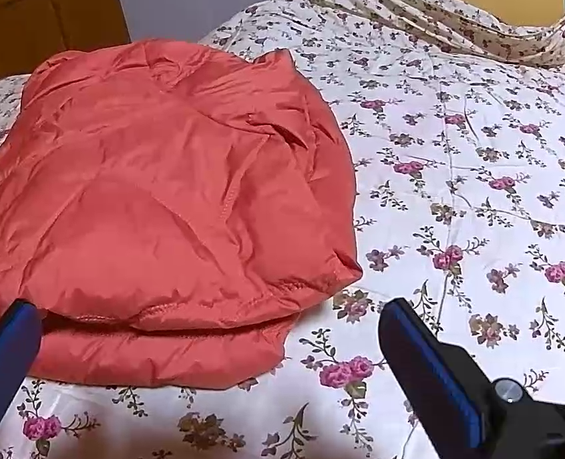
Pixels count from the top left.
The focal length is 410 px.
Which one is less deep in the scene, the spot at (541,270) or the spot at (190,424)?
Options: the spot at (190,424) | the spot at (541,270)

the spot at (190,424)

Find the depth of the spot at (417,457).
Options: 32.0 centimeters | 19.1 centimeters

19.1 centimeters

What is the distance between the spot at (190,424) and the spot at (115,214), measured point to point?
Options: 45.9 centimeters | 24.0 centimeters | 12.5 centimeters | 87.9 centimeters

12.5 centimeters

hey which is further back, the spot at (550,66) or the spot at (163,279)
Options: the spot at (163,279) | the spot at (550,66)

the spot at (550,66)

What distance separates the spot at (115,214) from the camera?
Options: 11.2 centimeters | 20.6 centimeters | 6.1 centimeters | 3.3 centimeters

20.6 centimeters

